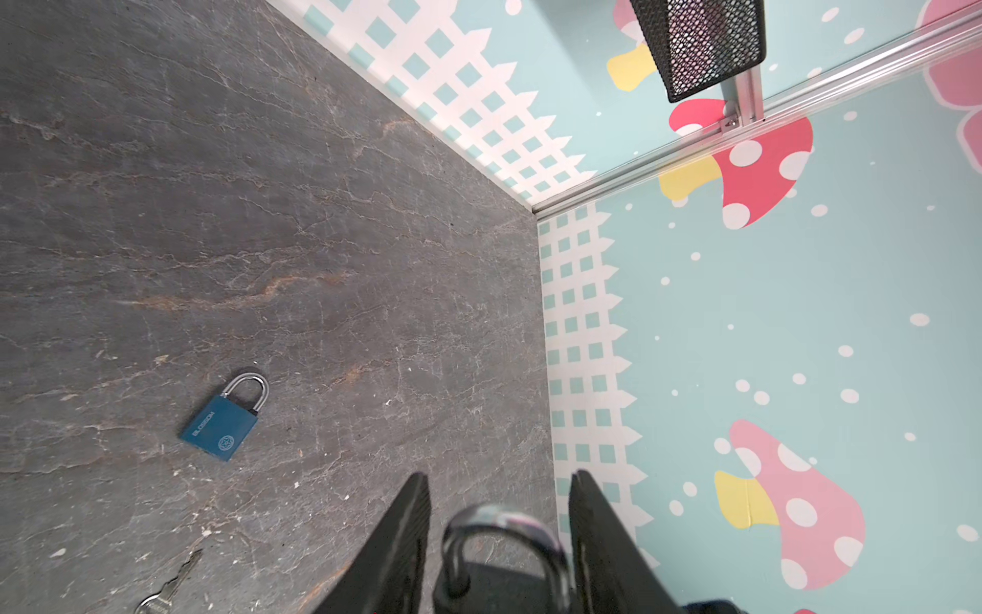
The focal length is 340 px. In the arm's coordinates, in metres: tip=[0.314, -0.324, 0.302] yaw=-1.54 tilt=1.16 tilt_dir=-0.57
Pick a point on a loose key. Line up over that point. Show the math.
Loose key: at (170, 587)
Going straight down, the gripper lands at: (183, 467)
Error right in the image: about 0.013 m (measured in the arm's xy plane; from this camera angle, the point appears left of the landing spot)
Error up in the image: about -0.071 m
Image right, in the arm's axes = (cos(yaw), sin(yaw)) = (cos(-1.54), sin(-1.54)) = (0.031, -1.000)
Image up, in the arm's axes = (-sin(yaw), cos(yaw)) = (1.000, 0.031)
Move = error right * image right + error up * image up = 0.013 * (0.031, -1.000) + (-0.071) * (1.000, 0.031) = (-0.071, -0.015) m
New position = tip + move = (0.314, -0.324) + (-0.071, -0.015) = (0.243, -0.339) m
Length of the move = sqrt((-0.071)^2 + (-0.015)^2) = 0.073 m
Lined up before moving (within 0.02 m)? 0.073 >= 0.02, so no
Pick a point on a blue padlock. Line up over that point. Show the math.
Blue padlock: at (223, 420)
Going straight down, the gripper lands at: (183, 467)
Error right in the image: about 0.013 m
Error up in the image: about 0.031 m
Image right, in the arm's axes = (cos(yaw), sin(yaw)) = (cos(-1.54), sin(-1.54)) = (0.031, -1.000)
Image up, in the arm's axes = (-sin(yaw), cos(yaw)) = (1.000, 0.031)
Move = error right * image right + error up * image up = 0.013 * (0.031, -1.000) + 0.031 * (1.000, 0.031) = (0.031, -0.012) m
New position = tip + move = (0.314, -0.324) + (0.031, -0.012) = (0.345, -0.336) m
Length of the move = sqrt(0.031^2 + (-0.012)^2) = 0.033 m
Lined up before moving (within 0.02 m)? 0.033 >= 0.02, so no
